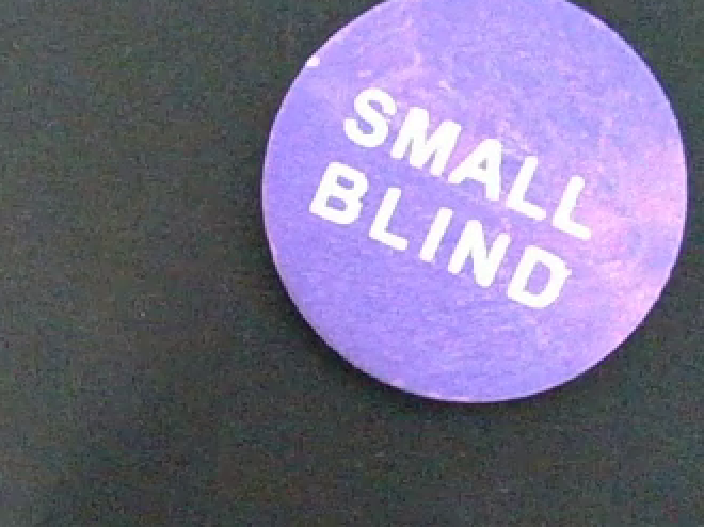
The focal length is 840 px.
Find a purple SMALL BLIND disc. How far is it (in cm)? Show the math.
Location: (478, 188)
Edges: (263, 193), (685, 193)
Apparent size = 685 - 263 = 422 px
True size: about 4.7 cm
Depth = focal length * true size / apparent size = 840 * 4.7 / 422 = 9.4 cm
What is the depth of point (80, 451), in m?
0.098
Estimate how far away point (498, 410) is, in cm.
9.6
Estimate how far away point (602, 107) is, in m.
0.091
